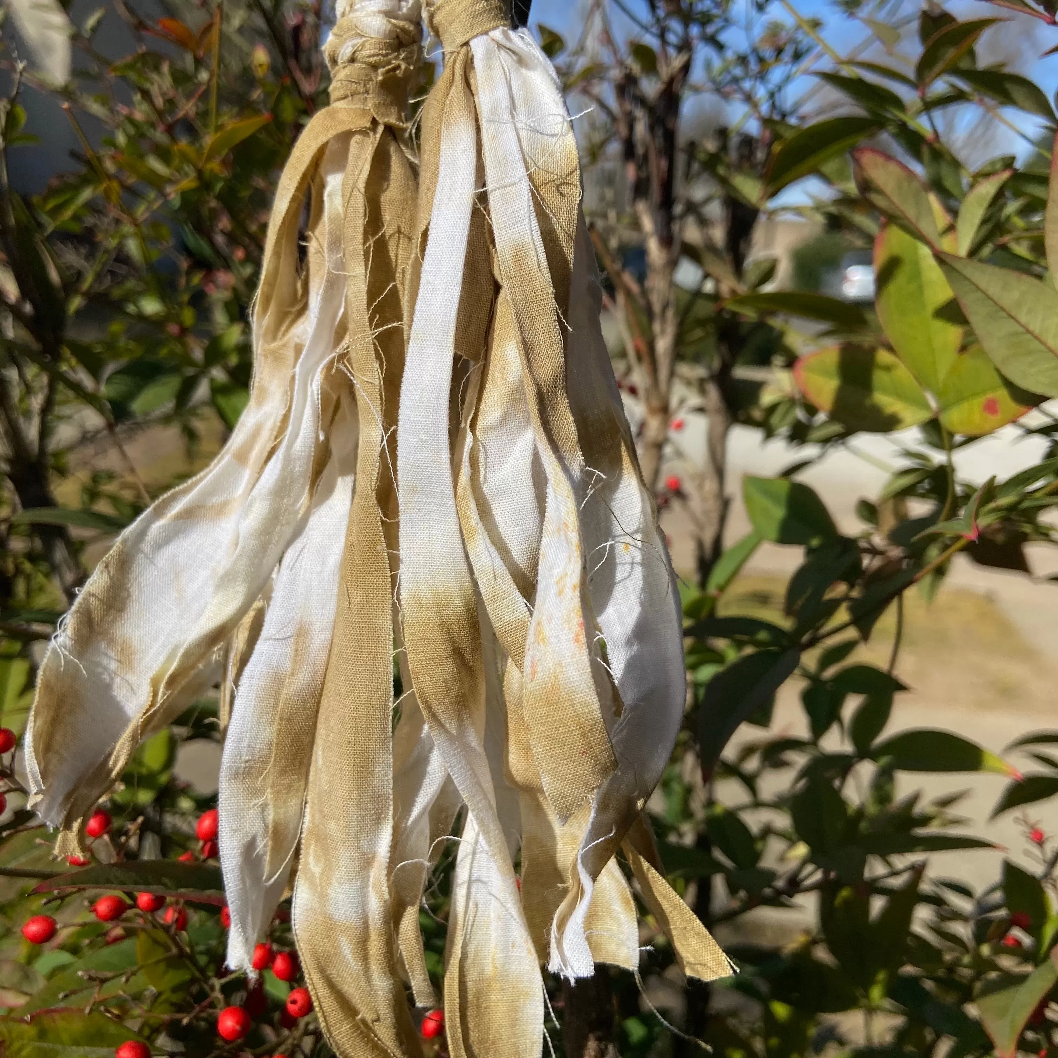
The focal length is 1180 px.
- Does the white fabric strip at (521, 245) fit in 3 cm of space side to side? Yes or no?
- Yes
- Determine whether the white fabric strip at (521, 245) or the hanging fabric tassel at (200, 530) is closer to the camera.
- The white fabric strip
